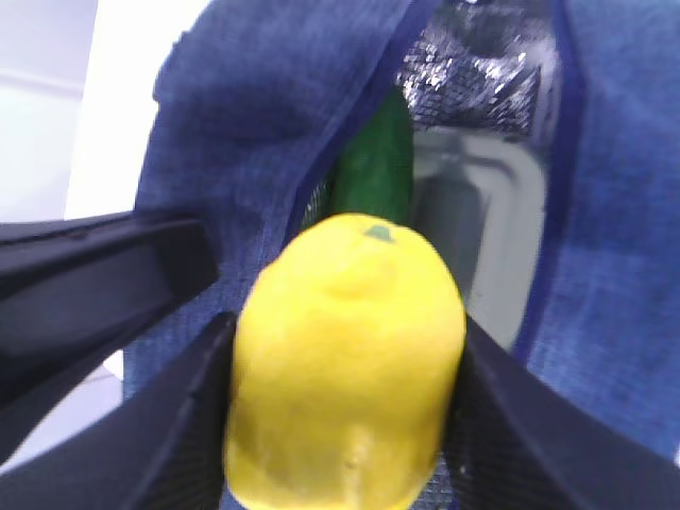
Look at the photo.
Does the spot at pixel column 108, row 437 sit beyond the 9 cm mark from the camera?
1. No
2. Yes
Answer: 1
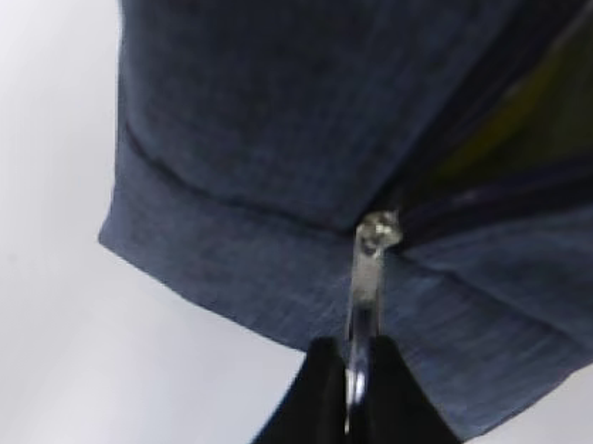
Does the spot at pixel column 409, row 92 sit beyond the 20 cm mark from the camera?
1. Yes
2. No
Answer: 2
